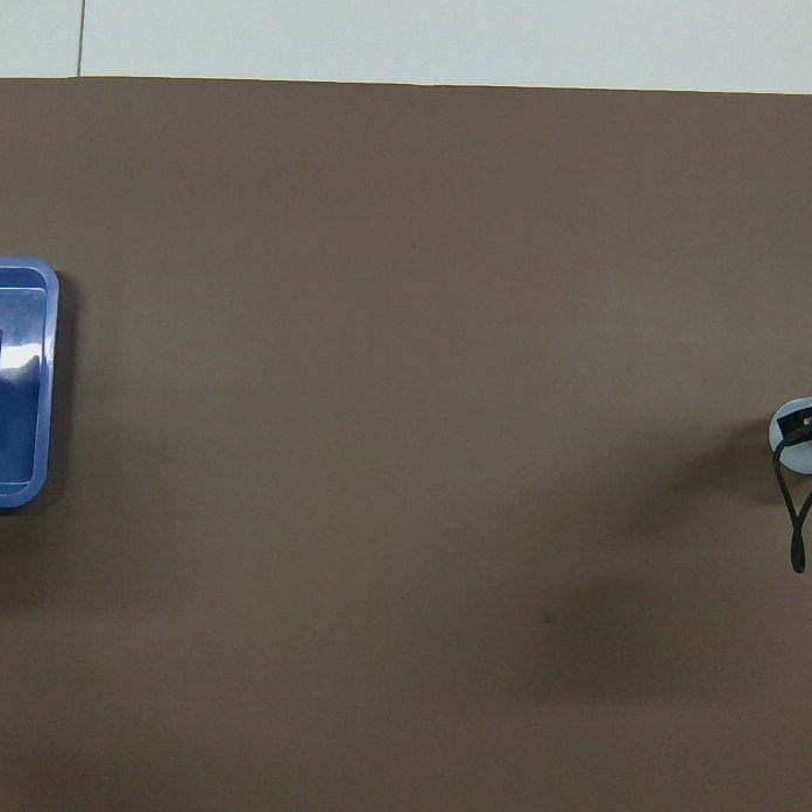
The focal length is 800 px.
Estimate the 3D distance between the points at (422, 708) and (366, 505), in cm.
21.9
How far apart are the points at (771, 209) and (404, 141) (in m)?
0.432
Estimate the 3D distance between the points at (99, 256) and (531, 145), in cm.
51.0
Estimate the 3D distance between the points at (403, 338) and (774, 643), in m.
0.514
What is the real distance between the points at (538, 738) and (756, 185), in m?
0.663
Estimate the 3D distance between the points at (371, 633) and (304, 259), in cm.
41.7
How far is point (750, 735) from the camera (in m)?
0.833
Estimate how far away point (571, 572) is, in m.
0.855
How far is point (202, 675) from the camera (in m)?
0.831
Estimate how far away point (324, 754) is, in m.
0.826
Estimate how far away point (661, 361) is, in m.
0.892
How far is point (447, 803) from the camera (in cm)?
82.0
